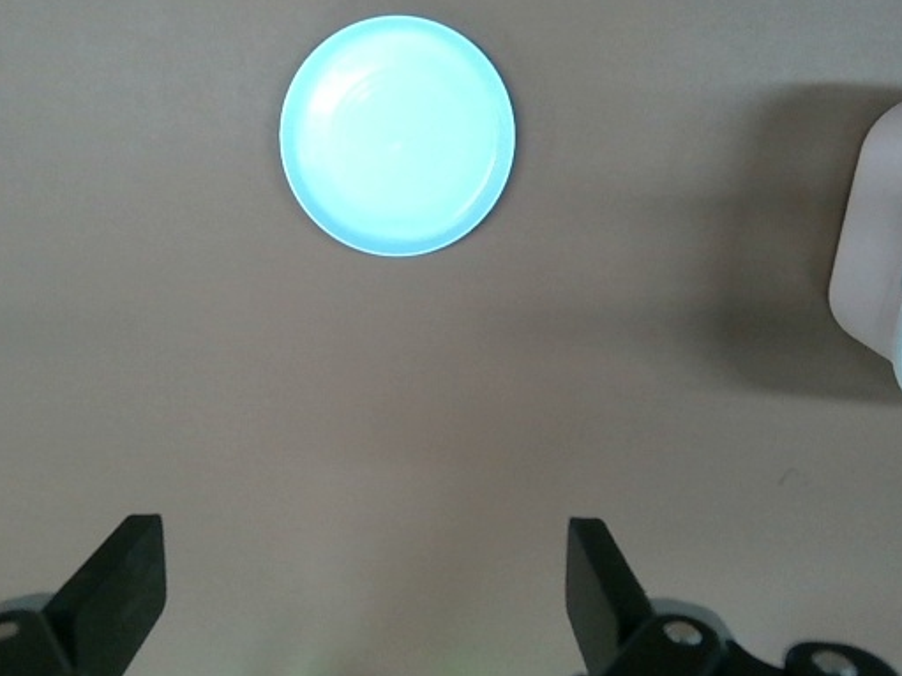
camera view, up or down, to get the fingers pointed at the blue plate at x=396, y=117 Up from the camera's view.
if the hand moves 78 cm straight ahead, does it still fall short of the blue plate no
